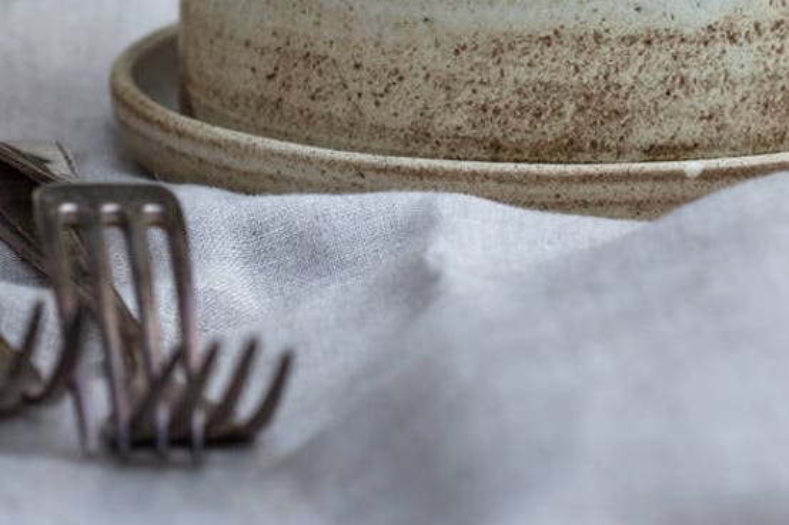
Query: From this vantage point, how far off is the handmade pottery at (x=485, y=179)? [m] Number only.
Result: 0.604
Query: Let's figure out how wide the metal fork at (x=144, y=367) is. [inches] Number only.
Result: 0.9
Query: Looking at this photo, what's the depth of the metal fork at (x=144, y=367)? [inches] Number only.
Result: 20.9
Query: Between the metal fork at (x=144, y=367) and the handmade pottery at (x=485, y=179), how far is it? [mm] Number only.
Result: 91
